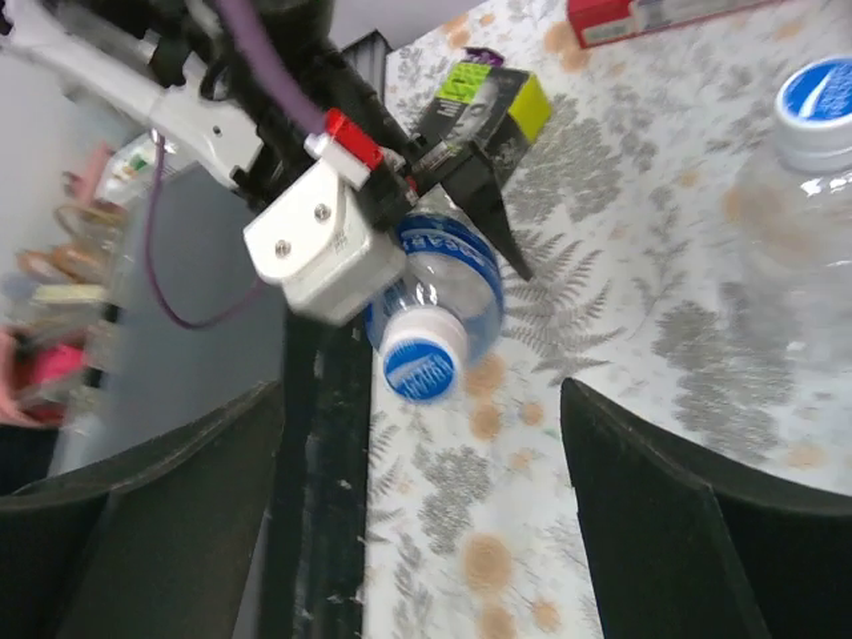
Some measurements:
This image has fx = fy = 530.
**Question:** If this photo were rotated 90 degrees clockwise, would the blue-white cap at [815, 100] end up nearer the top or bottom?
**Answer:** bottom

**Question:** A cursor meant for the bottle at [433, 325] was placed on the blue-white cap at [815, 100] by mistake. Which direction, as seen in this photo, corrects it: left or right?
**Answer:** left

